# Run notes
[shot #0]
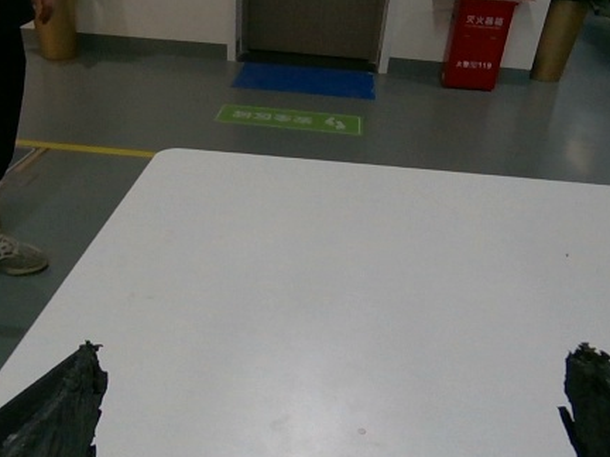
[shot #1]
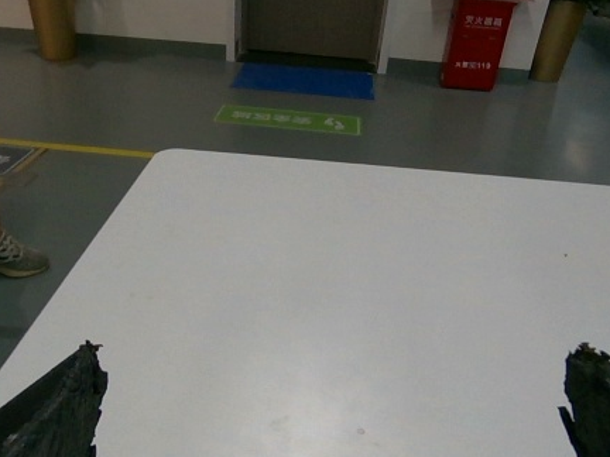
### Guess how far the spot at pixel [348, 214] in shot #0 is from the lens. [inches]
24.5 inches

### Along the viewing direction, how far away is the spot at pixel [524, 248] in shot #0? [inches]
23.0 inches

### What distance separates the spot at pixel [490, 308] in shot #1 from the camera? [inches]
19.2 inches

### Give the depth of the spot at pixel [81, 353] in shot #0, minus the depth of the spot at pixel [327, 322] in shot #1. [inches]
-14.3 inches

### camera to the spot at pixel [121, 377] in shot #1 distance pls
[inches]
15.0 inches

